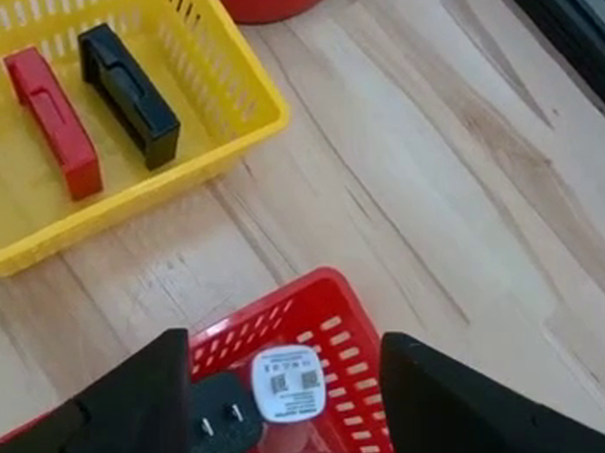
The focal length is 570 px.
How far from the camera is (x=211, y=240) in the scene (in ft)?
0.901

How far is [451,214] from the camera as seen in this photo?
1.056 feet

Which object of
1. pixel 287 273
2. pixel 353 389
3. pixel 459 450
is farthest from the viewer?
pixel 287 273

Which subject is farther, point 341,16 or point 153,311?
point 341,16

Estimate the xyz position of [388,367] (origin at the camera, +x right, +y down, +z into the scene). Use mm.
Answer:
(15, 25, 103)

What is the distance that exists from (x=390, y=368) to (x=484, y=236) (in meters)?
0.237

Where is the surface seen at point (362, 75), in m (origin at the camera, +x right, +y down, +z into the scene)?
(0.033, -0.086, 0.336)

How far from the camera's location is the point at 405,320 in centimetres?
29.2

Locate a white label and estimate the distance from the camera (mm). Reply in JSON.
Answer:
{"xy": [284, 382], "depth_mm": 223}

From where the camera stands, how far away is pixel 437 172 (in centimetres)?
32.9

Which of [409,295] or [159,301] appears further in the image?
[409,295]

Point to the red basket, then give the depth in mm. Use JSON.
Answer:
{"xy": [346, 318], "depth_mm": 228}

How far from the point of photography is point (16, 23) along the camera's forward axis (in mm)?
241

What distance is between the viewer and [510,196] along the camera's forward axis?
1.109 ft

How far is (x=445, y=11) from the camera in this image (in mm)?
372

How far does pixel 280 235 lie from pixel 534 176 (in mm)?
161

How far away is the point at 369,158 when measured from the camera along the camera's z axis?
31.9 centimetres

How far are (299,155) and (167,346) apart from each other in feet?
0.727

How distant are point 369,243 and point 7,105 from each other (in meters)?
0.194
